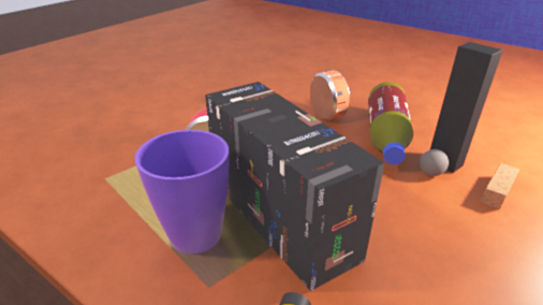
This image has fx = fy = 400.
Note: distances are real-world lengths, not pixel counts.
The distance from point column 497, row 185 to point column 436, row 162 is 8.3 centimeters.
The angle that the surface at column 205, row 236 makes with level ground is 79 degrees.
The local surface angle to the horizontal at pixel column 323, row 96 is 90 degrees.
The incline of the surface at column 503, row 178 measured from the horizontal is 0 degrees.
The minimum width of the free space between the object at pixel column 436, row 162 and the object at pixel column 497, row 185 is 5.8 centimeters.
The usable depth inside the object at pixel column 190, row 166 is 11.8 centimeters.
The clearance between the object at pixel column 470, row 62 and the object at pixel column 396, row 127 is 2.8 centimeters.
